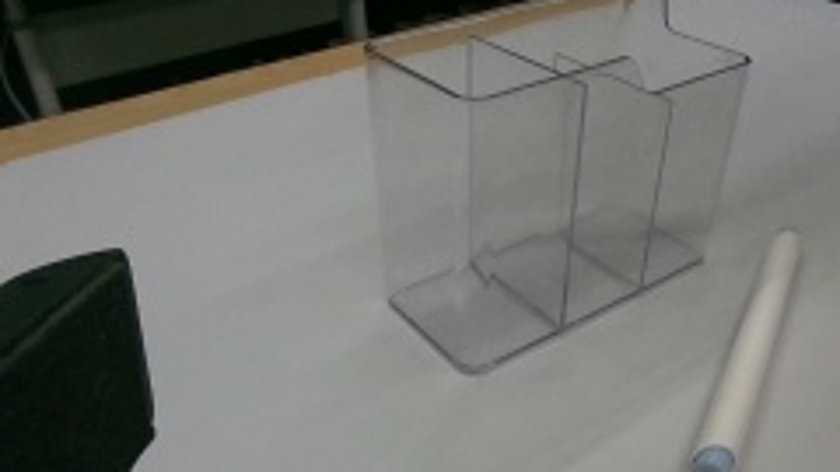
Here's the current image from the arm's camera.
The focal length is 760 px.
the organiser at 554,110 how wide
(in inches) About 5.3 inches
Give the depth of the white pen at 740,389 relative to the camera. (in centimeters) About 24.7 centimeters
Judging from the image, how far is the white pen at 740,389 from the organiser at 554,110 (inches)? About 4.3 inches
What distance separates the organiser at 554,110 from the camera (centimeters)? About 22.6 centimeters
